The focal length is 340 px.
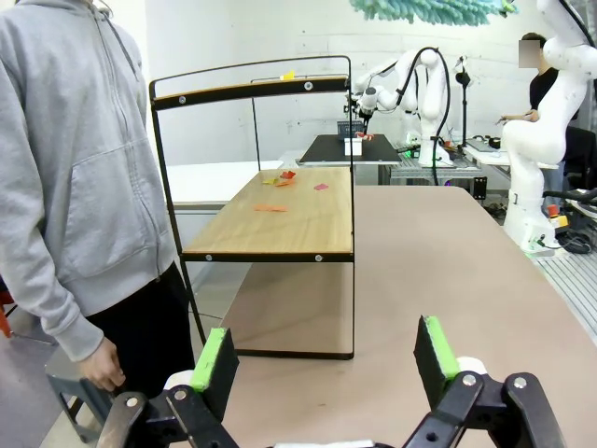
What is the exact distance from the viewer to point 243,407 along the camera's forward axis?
0.359 m

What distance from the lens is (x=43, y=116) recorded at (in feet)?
1.180

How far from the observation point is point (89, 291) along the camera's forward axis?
1.590ft

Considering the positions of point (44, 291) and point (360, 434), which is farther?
point (44, 291)

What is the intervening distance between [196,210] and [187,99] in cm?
83.4

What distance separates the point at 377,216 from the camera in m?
0.873

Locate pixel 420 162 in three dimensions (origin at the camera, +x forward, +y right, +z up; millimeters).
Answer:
(1975, 713, 489)

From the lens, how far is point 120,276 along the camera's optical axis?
1.771 ft

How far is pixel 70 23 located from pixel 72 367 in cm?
110.5

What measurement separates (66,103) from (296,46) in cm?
323.3

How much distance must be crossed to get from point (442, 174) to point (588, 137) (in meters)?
0.979

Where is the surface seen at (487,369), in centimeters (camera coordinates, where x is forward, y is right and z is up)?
(37.0, 23.4, -16.4)

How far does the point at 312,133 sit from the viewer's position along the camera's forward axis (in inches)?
135.90

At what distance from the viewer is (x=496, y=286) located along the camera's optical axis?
0.537 m

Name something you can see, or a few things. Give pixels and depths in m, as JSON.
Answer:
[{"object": "shelf", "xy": [271, 215], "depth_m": 0.469}]

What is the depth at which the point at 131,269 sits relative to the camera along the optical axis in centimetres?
56.1

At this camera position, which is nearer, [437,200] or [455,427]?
[455,427]
